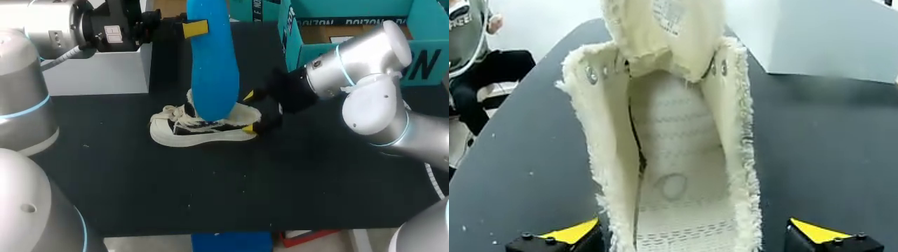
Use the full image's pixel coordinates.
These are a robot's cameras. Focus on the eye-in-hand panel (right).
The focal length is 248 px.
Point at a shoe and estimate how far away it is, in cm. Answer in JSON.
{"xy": [672, 164], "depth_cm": 17.5}
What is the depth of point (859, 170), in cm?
19.3
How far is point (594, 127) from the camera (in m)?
0.113
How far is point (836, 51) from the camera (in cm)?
30.9
